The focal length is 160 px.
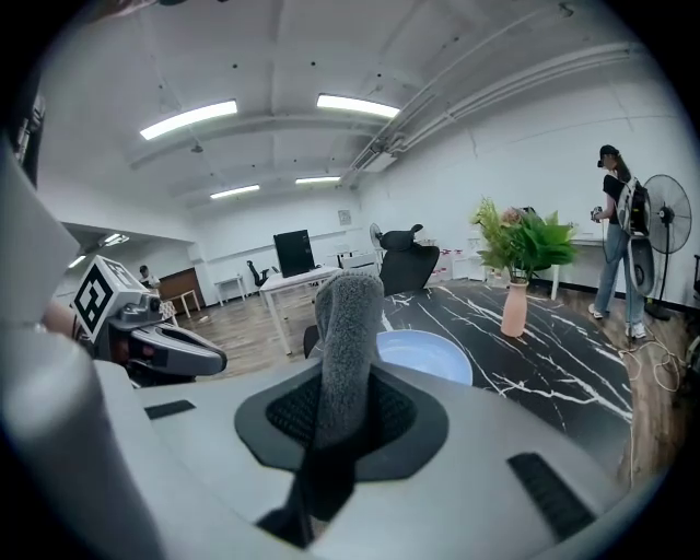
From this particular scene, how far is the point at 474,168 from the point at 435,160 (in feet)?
2.889

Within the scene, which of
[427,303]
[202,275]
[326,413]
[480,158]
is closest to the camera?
[326,413]

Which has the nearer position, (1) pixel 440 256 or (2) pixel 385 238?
(2) pixel 385 238

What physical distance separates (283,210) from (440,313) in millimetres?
5466

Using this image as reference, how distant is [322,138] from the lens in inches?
115.85

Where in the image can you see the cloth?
[347, 351]

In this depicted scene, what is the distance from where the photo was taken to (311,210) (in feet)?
16.830

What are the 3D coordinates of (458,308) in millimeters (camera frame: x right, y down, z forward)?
(362, 106, 488)

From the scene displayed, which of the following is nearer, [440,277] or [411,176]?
[440,277]

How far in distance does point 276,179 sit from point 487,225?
526.8 cm

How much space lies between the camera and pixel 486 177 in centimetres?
202.3

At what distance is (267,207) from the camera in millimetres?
4658

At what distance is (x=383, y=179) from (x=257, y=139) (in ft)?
11.018

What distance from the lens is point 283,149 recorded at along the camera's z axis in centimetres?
298.9

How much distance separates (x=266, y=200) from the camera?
4.619 m

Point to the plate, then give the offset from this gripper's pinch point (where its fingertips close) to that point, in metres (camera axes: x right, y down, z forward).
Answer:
(432, 356), offset (0.181, 0.114, 0.202)

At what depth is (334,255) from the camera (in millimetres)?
5282

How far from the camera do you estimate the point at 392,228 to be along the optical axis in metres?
4.486

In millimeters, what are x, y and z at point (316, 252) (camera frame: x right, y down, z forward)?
(-1110, -831, 5305)
